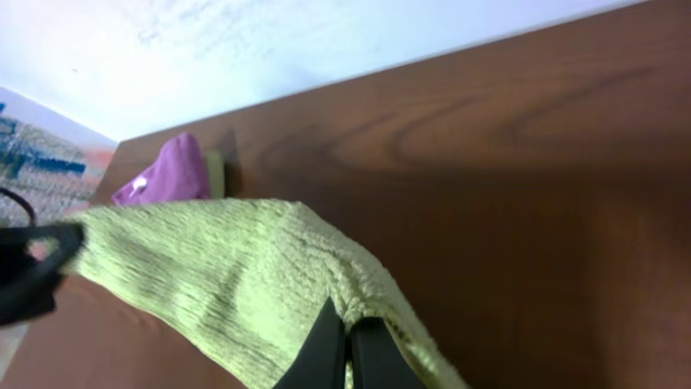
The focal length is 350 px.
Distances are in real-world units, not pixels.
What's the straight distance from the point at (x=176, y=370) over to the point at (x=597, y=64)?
20.1 inches.
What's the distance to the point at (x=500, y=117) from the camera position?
11.6 inches.
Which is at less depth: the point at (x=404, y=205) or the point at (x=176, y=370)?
The point at (x=404, y=205).
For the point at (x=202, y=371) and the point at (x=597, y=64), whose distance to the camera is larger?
The point at (x=202, y=371).
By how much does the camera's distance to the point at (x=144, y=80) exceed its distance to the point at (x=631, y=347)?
18.2 inches.
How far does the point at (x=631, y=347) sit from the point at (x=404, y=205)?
7.0 inches.
